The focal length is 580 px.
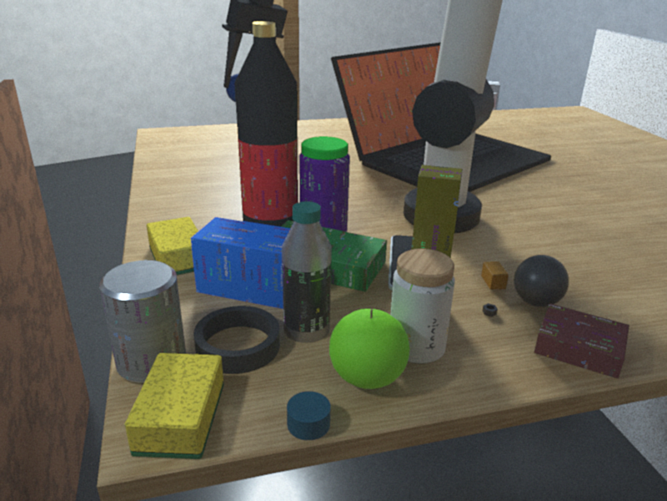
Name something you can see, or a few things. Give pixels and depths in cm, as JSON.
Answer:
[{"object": "block", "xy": [494, 275], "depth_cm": 76.6}, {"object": "cylinder", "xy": [308, 415], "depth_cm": 53.4}, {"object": "bottle", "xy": [306, 276], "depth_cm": 62.4}, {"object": "box", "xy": [583, 340], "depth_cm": 63.6}]

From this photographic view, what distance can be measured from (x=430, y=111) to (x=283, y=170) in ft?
0.78

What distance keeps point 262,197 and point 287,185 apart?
41 mm

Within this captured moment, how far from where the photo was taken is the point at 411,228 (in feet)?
3.08

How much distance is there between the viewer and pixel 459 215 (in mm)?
910

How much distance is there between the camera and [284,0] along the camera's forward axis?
1.78 m

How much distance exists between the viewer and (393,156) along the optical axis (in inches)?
47.71

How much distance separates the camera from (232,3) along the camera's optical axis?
3.155 feet

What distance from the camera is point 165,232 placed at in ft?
2.69

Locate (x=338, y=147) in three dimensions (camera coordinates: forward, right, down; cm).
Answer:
(83.0, 0.7, -14.8)

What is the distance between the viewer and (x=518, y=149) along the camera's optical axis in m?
1.28

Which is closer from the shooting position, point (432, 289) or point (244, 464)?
point (244, 464)

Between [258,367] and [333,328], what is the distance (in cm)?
11.1

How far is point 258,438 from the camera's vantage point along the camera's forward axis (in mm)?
538

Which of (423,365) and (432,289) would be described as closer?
(432,289)

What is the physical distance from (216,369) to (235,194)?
0.53 m

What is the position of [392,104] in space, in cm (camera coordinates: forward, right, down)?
(125.5, 12.8, -31.7)

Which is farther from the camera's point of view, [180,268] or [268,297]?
[180,268]
